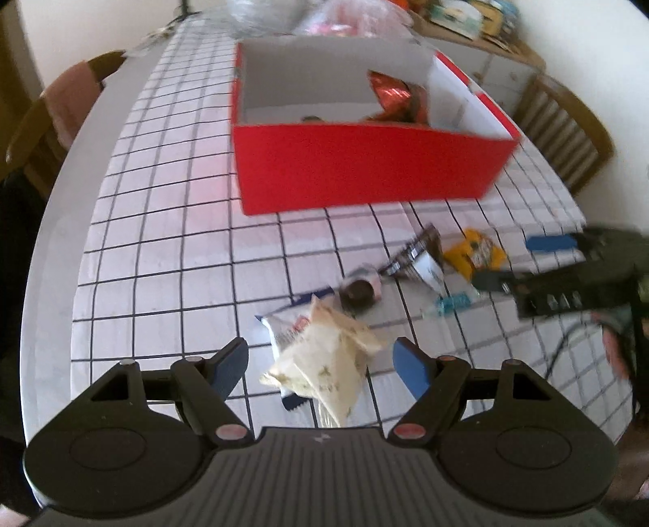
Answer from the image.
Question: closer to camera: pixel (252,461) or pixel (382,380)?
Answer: Pixel (252,461)

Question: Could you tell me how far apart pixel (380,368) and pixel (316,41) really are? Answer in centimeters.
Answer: 37.3 cm

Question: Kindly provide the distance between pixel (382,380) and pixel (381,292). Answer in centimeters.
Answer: 7.3 cm

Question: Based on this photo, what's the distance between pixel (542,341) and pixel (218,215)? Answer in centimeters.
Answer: 35.0 cm

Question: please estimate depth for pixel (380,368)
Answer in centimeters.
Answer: 22.4 cm

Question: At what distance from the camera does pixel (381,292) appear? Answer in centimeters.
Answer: 25.1 cm

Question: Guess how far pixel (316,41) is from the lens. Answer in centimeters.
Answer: 30.0 cm

